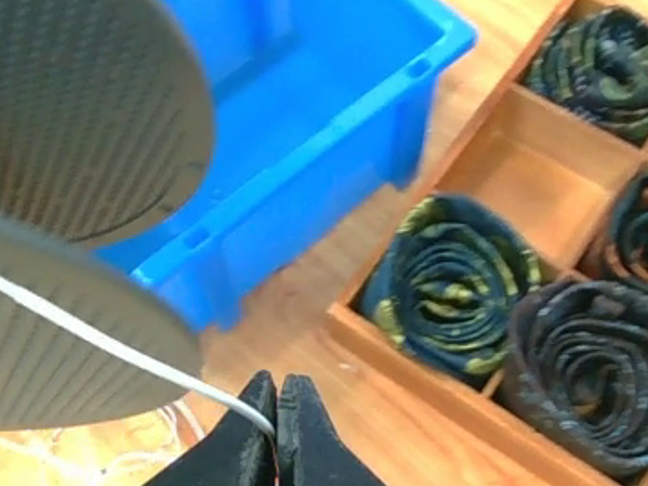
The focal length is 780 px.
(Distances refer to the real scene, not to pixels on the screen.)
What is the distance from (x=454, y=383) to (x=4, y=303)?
0.278m

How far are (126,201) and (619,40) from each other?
0.332 metres

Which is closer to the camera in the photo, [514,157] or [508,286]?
[508,286]

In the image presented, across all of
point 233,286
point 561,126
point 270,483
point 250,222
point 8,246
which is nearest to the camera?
point 270,483

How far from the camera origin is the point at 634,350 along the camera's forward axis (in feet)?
1.287

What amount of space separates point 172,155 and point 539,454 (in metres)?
0.247

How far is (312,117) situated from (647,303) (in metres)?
0.233

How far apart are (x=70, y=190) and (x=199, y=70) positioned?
7.0cm

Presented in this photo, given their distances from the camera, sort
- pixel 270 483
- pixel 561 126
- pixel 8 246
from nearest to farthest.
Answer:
1. pixel 270 483
2. pixel 8 246
3. pixel 561 126

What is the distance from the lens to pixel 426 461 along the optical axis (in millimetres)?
412

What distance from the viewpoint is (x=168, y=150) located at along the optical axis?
0.212 metres

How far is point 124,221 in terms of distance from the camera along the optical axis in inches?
9.76

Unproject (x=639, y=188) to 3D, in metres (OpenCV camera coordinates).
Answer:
(0.163, -0.028, 0.408)

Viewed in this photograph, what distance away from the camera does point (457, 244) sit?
0.420m

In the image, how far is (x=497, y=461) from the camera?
411 mm

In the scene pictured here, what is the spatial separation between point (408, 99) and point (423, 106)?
14mm

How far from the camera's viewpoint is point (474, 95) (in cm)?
51.1

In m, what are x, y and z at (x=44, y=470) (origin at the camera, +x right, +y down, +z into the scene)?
(-0.151, 0.123, 0.415)

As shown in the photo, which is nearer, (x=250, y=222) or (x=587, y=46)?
(x=250, y=222)

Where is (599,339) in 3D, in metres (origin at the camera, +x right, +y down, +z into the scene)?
(0.140, 0.049, 0.396)

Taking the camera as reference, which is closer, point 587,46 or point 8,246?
point 8,246

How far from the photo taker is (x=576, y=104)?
445mm

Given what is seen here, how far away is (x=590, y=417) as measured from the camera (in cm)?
39.3
